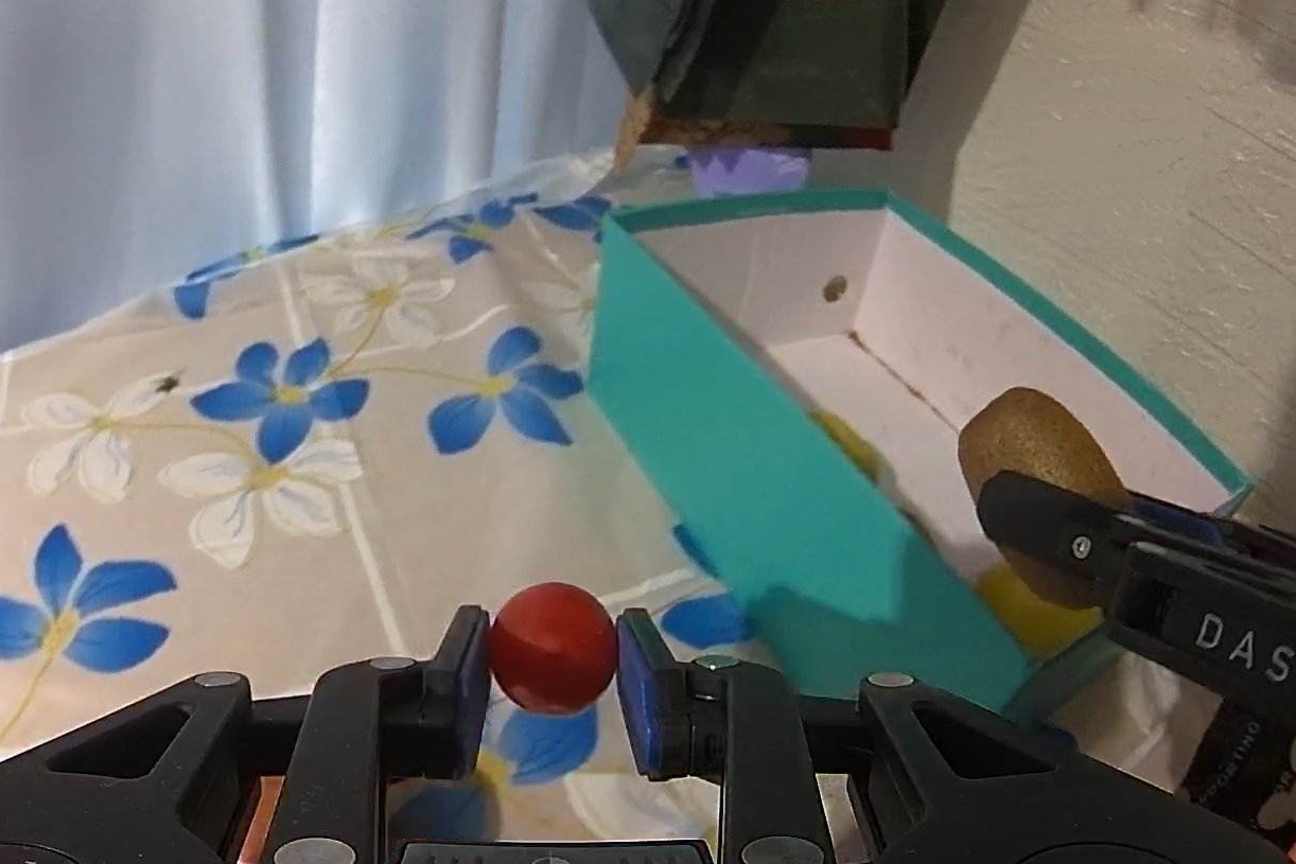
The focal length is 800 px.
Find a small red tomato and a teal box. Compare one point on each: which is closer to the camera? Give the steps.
Small red tomato: pixel (552, 659), depth ≈ 13.3 cm
Teal box: pixel (716, 437), depth ≈ 33.2 cm
Depths: 13.3 < 33.2
Closer to the camera: small red tomato
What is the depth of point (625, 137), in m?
0.512
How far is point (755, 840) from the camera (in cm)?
6.4
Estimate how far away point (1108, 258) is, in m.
0.481
